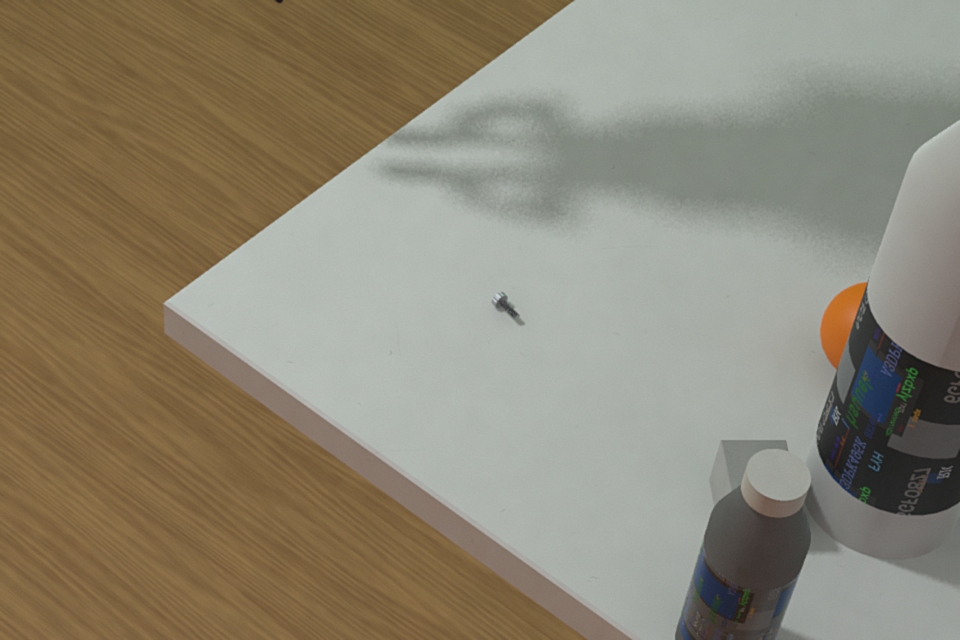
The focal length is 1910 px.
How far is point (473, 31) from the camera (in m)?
2.449
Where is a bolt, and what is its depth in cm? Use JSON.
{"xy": [503, 303], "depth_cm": 112.4}
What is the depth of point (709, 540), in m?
0.911
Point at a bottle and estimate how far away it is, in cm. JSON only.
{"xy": [750, 554], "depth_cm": 89.3}
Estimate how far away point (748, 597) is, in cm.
91.1
